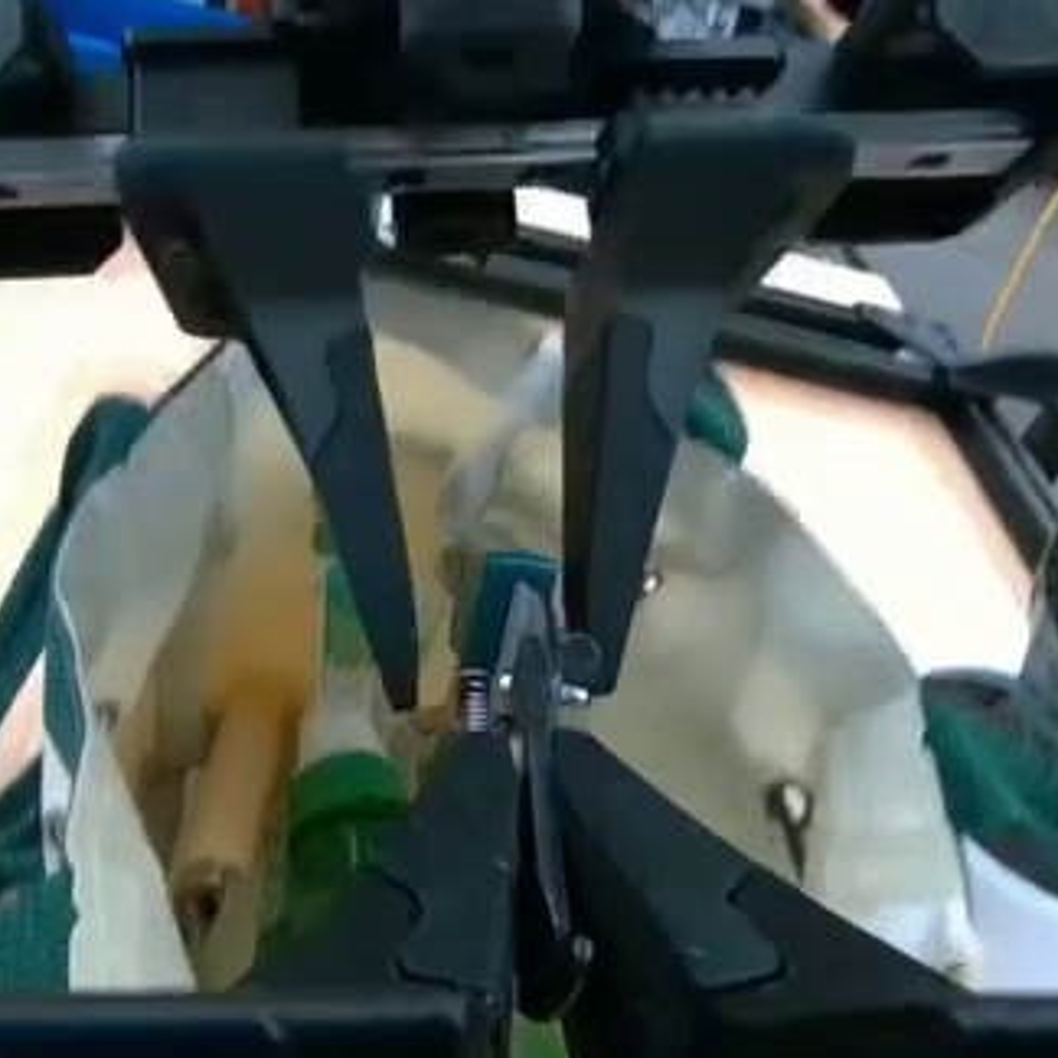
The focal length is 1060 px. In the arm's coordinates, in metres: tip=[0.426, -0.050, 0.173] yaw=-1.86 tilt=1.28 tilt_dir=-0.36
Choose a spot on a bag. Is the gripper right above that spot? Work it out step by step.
Bag: pixel (164, 605)
Spot straight below the gripper: below the image
Gap right in the image ≈ -0.045 m
Gap up in the image ≈ 0.072 m
Image right, in the arm's axes = (cos(yaw), sin(yaw)) = (cos(-1.86), sin(-1.86)) = (-0.285, -0.958)
Image up, in the arm's axes = (-sin(yaw), cos(yaw)) = (0.958, -0.285)
Move = gap right × image right + gap up × image up = -0.045 × (-0.285, -0.958) + 0.072 × (0.958, -0.285) = (0.082, 0.023) m
Target = tip + move = (0.426, -0.050) + (0.082, 0.023) = (0.508, -0.027) m
Distance to move = √(0.082² + 0.023²) = 0.085 m
Lined up (within 0.02 m)? 0.085 ≥ 0.02, so no
